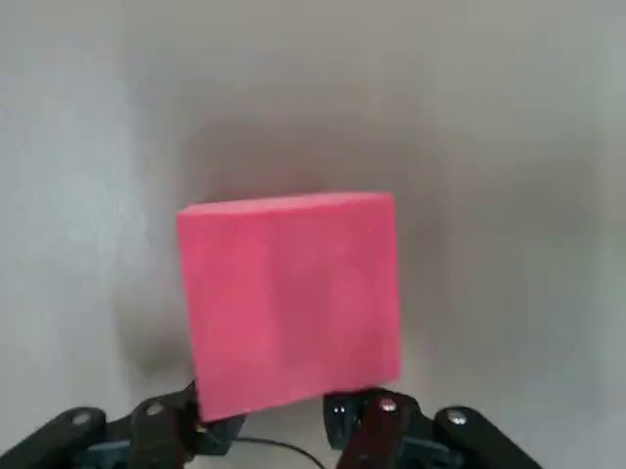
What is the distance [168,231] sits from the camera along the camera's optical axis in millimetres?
151

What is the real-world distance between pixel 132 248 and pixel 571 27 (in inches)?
8.97

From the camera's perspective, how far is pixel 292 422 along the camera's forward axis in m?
0.167

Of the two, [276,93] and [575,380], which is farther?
[575,380]

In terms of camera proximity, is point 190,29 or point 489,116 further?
point 489,116

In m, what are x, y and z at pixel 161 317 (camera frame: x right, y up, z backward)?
(-0.063, -0.032, -0.154)

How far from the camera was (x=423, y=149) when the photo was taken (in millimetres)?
173

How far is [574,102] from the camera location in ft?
0.623

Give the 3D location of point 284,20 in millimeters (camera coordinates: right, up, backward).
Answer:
(-13, 88, -152)

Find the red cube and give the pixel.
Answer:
[290, 297]

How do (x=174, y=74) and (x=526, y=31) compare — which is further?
(x=526, y=31)

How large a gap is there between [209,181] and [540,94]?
164 millimetres

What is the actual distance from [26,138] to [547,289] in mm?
245

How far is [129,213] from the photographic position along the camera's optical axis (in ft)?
0.482

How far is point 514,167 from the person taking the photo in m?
0.186

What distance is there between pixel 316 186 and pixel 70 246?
99mm

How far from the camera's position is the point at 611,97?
0.640 ft

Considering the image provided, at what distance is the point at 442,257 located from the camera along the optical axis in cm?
18.2
